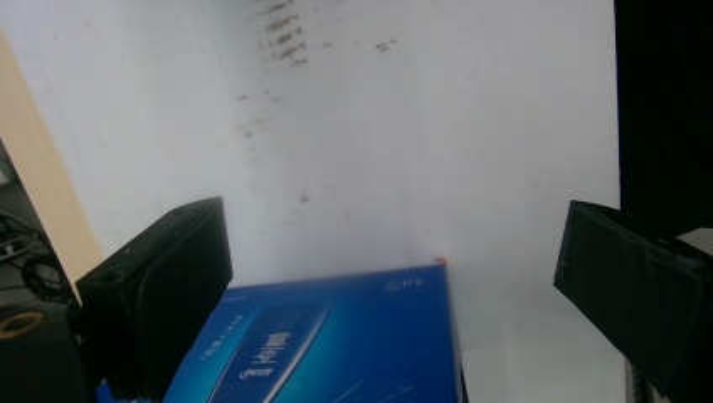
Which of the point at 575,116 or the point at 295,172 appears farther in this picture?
the point at 295,172

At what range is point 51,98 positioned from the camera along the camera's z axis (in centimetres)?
35.0

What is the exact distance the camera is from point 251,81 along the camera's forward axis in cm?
31.1

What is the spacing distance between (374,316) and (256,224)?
5.90 inches

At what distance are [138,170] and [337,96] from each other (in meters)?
0.21

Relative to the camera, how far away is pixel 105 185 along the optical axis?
14.55 inches

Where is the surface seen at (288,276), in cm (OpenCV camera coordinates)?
(-6.8, 7.4, 36.3)

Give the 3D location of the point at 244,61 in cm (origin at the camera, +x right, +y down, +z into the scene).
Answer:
(-9.5, -11.9, 30.7)

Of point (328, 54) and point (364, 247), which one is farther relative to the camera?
point (364, 247)

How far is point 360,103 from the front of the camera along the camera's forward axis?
0.986 feet

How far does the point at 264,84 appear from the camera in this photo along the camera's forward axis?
0.31 meters

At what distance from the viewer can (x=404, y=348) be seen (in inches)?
9.06

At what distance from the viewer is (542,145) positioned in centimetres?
28.7

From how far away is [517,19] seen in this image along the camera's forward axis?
0.866ft

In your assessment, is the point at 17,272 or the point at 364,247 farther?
the point at 17,272

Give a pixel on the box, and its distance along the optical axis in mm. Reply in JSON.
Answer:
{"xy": [337, 334], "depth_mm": 258}

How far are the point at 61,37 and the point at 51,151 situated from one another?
0.391ft

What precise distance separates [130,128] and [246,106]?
123 mm
